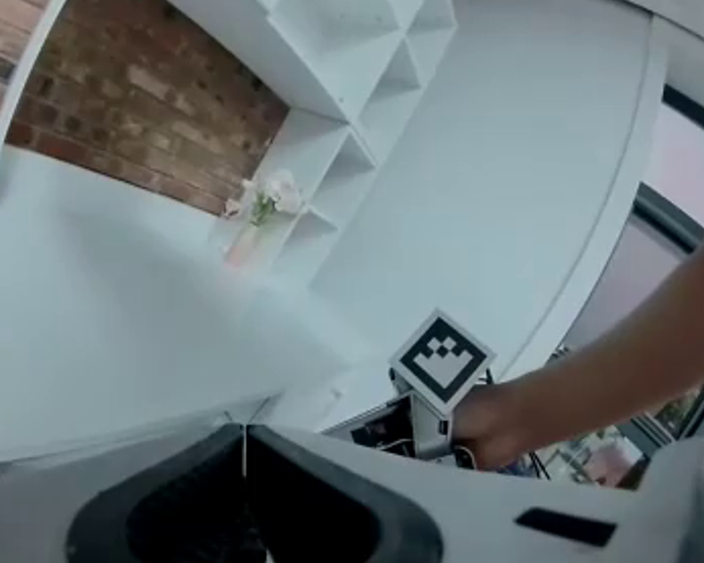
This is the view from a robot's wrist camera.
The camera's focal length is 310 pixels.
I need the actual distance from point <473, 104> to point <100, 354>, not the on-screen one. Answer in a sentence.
The estimated distance from point <100, 354> to point <473, 104> is 156.7 cm.

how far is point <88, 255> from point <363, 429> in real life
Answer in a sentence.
The segment joining point <363, 429> and point <88, 255> has a length of 46.0 cm.

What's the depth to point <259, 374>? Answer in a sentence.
The estimated depth of point <259, 374> from the camera is 41.9 cm.

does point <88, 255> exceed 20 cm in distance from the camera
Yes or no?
Yes.

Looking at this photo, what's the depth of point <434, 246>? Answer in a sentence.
The scene depth at point <434, 246> is 129.1 cm.

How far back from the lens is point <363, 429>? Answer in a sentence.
In this image, the depth of point <363, 429> is roughly 26.8 cm.

